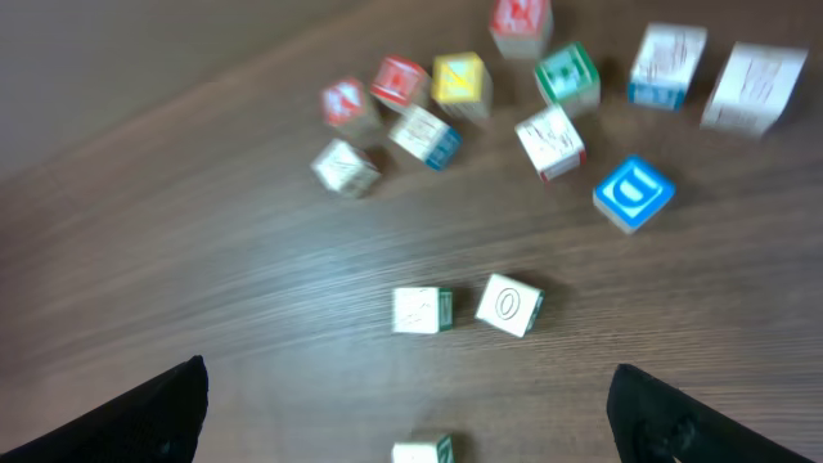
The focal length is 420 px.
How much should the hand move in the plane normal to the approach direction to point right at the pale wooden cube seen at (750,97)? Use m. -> It's 0.175 m to the right and 0.045 m up.
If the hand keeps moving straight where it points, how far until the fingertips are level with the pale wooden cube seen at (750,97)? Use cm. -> 15.1 cm forward.
